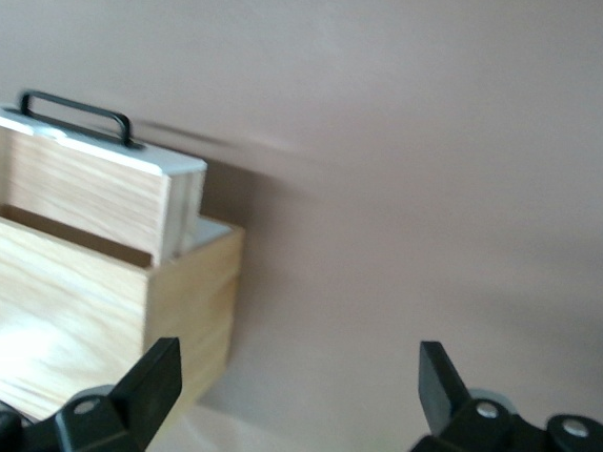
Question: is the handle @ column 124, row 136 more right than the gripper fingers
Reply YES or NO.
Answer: NO

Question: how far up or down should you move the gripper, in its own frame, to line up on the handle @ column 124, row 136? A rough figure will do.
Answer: Up: 4 in

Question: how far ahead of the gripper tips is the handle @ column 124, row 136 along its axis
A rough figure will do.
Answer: Approximately 13 in

